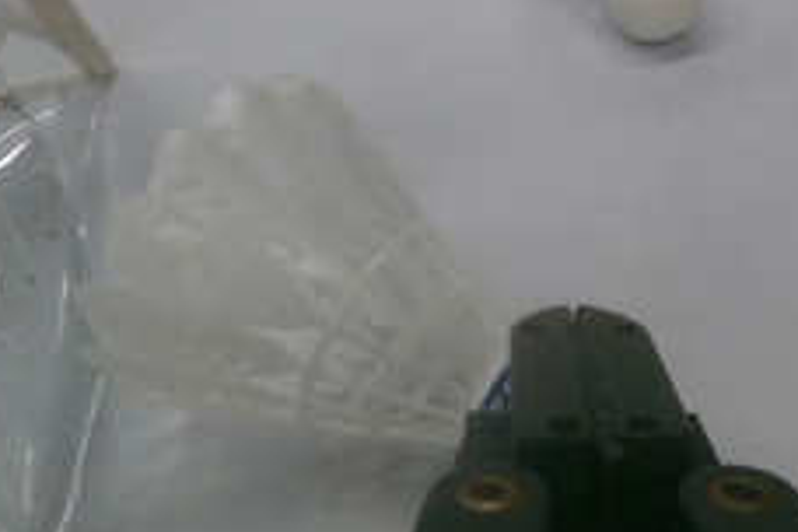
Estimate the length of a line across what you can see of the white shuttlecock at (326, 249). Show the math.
Physical span ≈ 4.2 cm
Edge pixels: (245, 412), (377, 149)
Span in the image = √((377 − 245)² + (412 − 149)²) = 294 px
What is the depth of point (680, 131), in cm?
18.9
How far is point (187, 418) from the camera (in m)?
0.15
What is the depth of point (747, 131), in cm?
18.7
